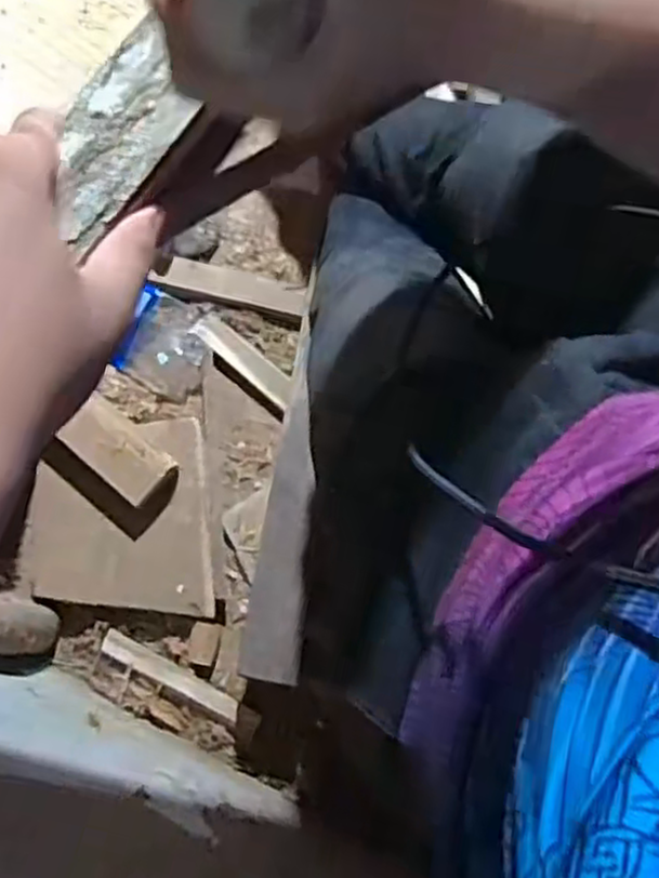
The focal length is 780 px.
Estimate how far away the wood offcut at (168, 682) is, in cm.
93.4
